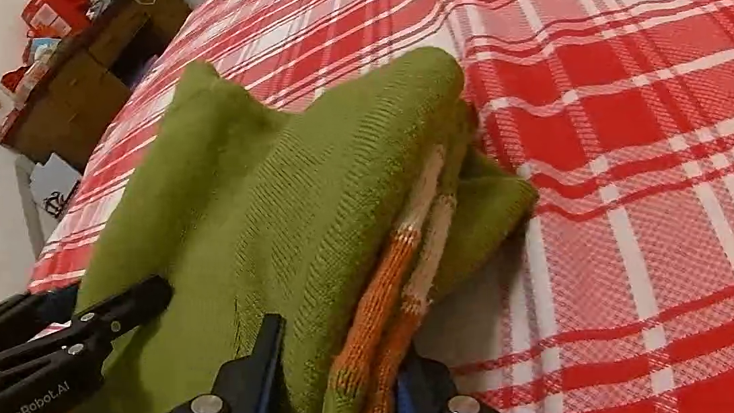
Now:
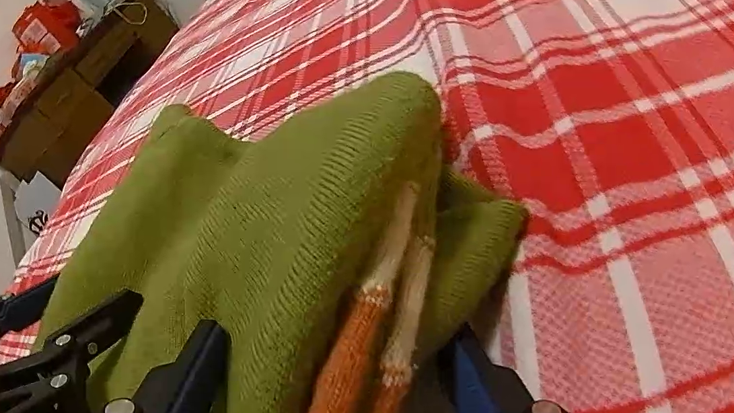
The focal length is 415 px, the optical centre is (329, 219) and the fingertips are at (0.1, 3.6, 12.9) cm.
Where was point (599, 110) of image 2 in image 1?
[601, 85]
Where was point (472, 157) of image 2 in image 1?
[489, 123]
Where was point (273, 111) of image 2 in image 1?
[303, 85]
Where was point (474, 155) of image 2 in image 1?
[491, 122]
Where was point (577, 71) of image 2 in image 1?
[582, 50]
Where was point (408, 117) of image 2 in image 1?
[436, 87]
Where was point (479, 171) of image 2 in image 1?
[494, 136]
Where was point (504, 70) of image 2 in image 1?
[517, 48]
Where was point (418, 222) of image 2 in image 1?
[443, 183]
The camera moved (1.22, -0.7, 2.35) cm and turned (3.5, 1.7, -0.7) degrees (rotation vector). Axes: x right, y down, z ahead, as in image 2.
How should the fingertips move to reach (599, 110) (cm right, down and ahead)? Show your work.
In image 1: (601, 85)
Lens distortion: too large to triangulate
Depth by eye ~ 13.3 cm
Right of the camera ~ 10.6 cm
Down from the camera ~ -4.2 cm
From the fingertips = (right, down, depth) - fingertips = (10.6, -4.2, 13.3) - (0.1, 3.6, 12.9) = (10.5, -7.8, 0.4) cm
Would closing now pinch that exact spot? no
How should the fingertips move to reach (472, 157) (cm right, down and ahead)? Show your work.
In image 1: (489, 123)
Lens distortion: small
Corrected for the turn = (489, 123) rotated by (-3.5, -1.7, 0.7) degrees = (474, 152)
Parallax in y = 152 - 157 = -5 px, too small to triangulate
Depth by eye ~ 14.7 cm
Right of the camera ~ 5.3 cm
Down from the camera ~ -2.3 cm
From the fingertips = (right, down, depth) - fingertips = (5.3, -2.3, 14.7) - (0.1, 3.6, 12.9) = (5.2, -5.9, 1.8) cm
Would closing now pinch that exact spot? no
